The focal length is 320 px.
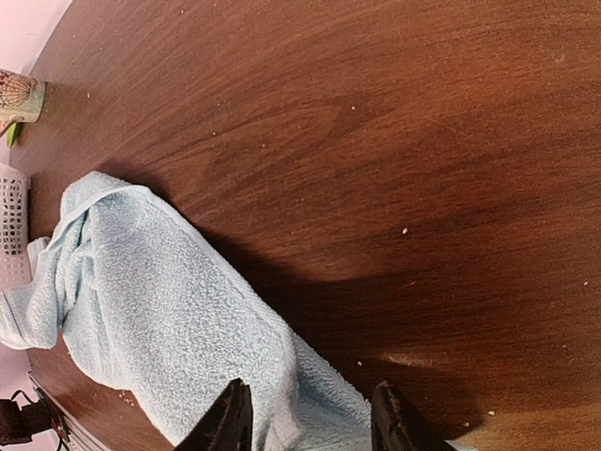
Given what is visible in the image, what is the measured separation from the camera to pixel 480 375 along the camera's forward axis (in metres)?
0.102

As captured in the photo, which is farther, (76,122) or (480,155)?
(76,122)

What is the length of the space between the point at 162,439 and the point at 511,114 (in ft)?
1.050

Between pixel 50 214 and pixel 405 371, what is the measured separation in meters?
0.434

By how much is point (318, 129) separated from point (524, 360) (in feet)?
0.419

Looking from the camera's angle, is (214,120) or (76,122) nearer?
(214,120)

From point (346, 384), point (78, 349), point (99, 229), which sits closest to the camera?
point (346, 384)

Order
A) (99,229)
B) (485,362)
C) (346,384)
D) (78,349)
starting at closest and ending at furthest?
(485,362)
(346,384)
(99,229)
(78,349)

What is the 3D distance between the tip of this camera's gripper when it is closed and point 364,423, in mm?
39

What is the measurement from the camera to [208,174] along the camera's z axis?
0.168 m

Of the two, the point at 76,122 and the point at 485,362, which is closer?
the point at 485,362

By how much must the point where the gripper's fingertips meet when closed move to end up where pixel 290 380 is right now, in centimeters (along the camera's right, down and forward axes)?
(-0.7, 0.8, 2.4)

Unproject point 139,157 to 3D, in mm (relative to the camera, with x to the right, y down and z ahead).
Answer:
(-119, -47, 204)

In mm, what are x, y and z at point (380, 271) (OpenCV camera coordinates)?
(30, 19, 122)

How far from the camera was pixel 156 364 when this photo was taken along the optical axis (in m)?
0.135

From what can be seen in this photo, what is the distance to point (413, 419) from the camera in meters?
0.065

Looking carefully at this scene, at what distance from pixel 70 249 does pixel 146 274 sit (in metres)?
0.154

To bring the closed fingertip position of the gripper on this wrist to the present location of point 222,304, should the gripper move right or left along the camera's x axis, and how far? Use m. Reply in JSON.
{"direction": "left", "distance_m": 0.040}

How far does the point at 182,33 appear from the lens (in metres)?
0.184

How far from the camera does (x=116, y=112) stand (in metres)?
0.225

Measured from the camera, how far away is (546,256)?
9.1cm

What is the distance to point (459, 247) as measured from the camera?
0.107 m

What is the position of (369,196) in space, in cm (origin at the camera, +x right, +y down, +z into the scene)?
(2.5, -1.1, 12.4)

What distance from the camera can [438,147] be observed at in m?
0.110

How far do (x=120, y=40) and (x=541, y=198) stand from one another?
0.338 metres

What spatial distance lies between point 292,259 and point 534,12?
0.152m

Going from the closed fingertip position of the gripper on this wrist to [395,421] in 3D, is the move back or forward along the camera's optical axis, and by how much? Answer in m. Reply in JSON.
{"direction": "back", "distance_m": 0.022}
